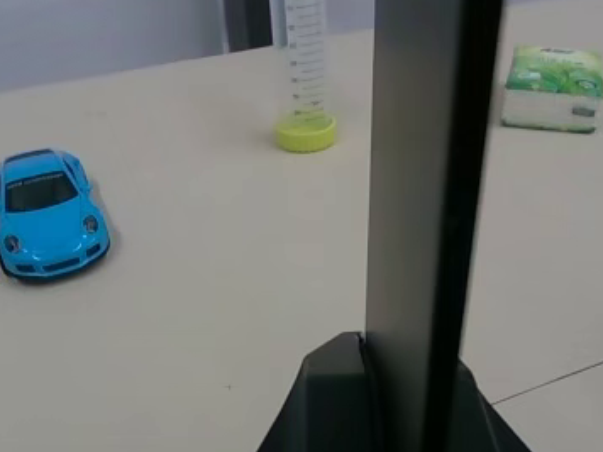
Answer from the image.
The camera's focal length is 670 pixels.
### Give me the difference in range between the yellow-green cap at pixel (307, 136) and the spot at (61, 429), the first being farther. Measure in m. No need to be exact. Digits only.
0.16

### From this vantage point, how far off is the spot at (122, 281)? Measure in m. No need to be exact. Digits only.
0.28

### What's the 3D distance the spot at (314, 366) to the yellow-green cap at pixel (307, 136)? Measure in m. No need to be exact. Digits only.
0.29

